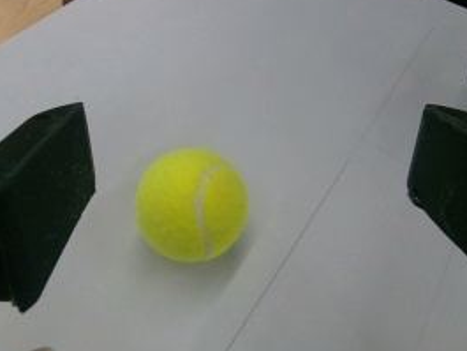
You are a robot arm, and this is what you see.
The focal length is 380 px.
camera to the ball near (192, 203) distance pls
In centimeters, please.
19.8 centimeters
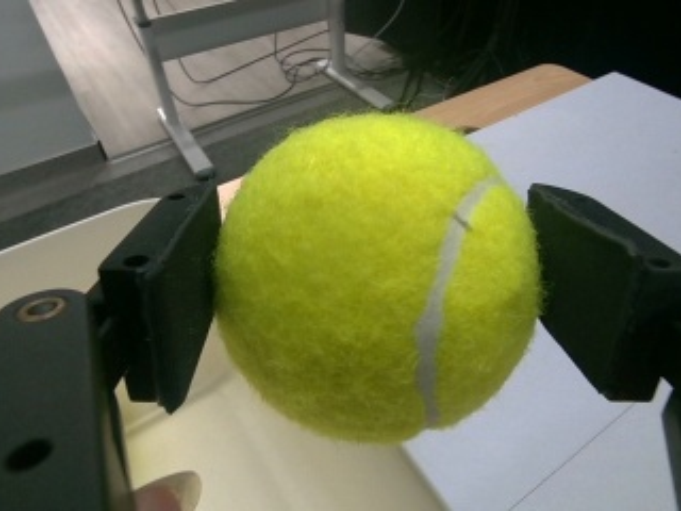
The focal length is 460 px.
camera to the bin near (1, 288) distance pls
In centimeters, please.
20.9 centimeters
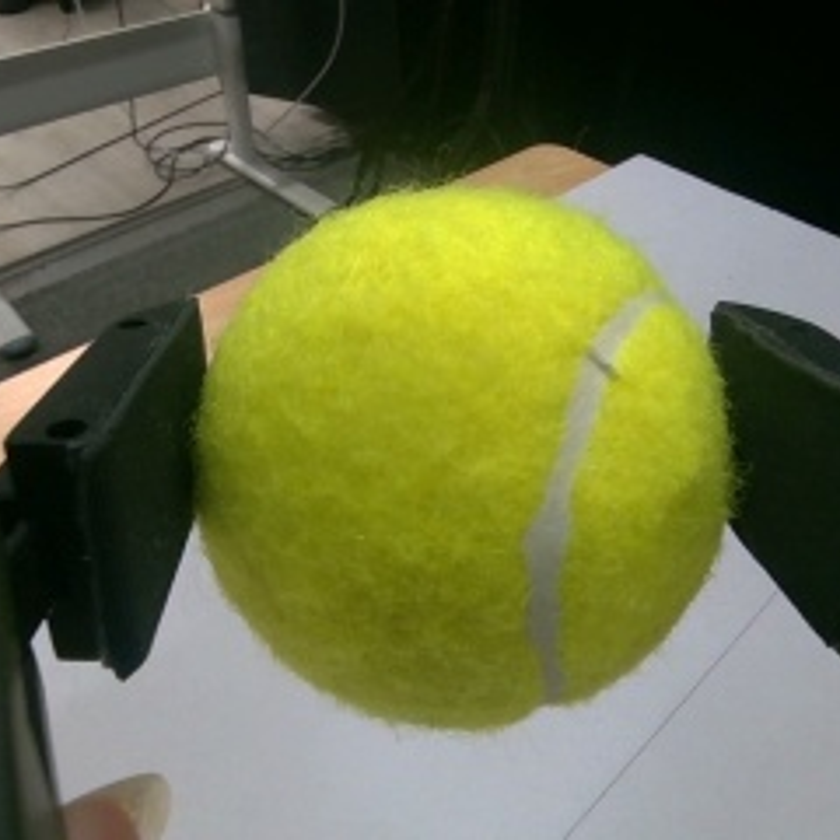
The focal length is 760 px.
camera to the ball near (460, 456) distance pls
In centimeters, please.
8.2 centimeters
